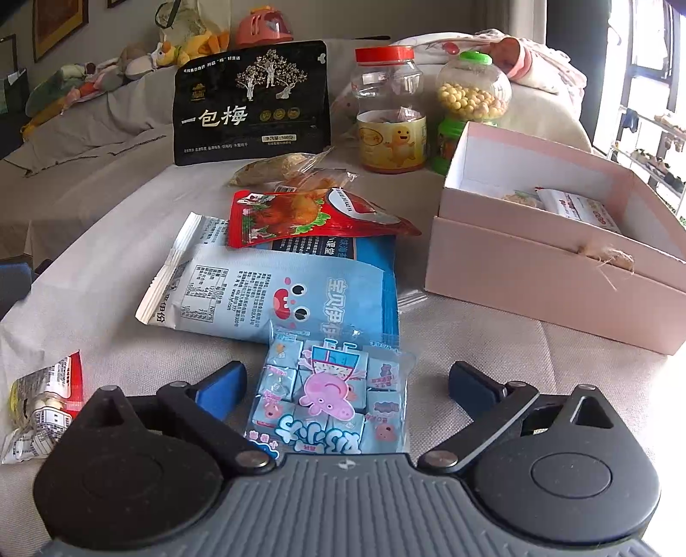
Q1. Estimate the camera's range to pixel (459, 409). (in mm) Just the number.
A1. 134

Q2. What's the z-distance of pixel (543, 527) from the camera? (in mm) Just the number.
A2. 33

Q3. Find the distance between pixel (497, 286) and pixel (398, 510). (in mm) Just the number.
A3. 152

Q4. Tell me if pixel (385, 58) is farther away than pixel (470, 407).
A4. Yes

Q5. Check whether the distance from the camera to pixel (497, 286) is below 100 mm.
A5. No

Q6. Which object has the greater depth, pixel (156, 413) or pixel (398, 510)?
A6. pixel (156, 413)

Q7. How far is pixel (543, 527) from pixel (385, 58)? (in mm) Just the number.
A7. 363

